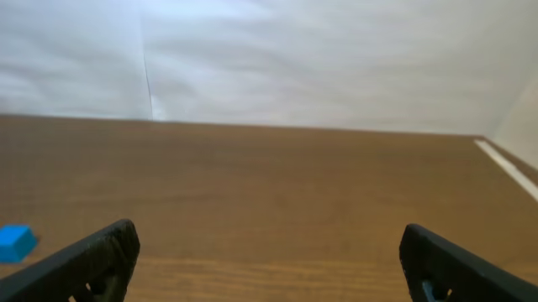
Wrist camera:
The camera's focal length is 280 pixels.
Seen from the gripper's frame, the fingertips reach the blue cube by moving ten inches left, six inches down and five inches forward.
